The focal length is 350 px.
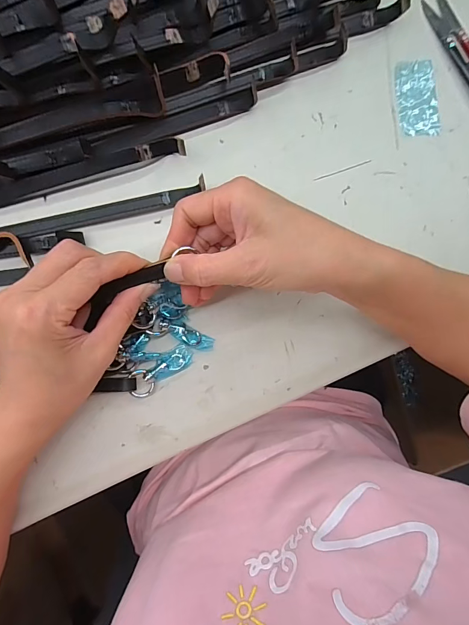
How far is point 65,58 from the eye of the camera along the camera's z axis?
0.266m

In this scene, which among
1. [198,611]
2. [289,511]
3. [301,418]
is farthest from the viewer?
[301,418]

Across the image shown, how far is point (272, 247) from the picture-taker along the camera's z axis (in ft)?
0.722

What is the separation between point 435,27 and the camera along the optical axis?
0.343 metres

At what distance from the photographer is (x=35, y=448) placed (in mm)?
229

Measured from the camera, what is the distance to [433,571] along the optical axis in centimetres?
19.1

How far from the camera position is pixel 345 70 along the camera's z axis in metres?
0.329

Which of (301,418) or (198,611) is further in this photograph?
(301,418)

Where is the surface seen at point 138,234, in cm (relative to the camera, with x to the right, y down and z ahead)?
(-7.8, -6.0, 29.3)

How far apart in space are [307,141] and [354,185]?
2.17 inches

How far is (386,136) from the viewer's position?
334 mm

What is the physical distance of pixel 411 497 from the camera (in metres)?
0.236

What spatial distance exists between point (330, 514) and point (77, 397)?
0.193m

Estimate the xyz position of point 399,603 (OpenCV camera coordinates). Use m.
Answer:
(0.092, 0.164, 0.183)

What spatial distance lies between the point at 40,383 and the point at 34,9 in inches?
10.12

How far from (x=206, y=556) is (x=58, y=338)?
19.0 centimetres

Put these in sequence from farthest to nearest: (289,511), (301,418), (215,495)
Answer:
(301,418), (215,495), (289,511)

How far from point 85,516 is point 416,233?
691 millimetres

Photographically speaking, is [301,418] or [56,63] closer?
[56,63]

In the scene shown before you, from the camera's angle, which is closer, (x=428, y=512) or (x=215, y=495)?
(x=428, y=512)

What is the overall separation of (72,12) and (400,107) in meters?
0.270

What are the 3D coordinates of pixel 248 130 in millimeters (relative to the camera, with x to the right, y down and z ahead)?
(11, -148, 314)

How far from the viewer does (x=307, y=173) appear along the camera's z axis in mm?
320
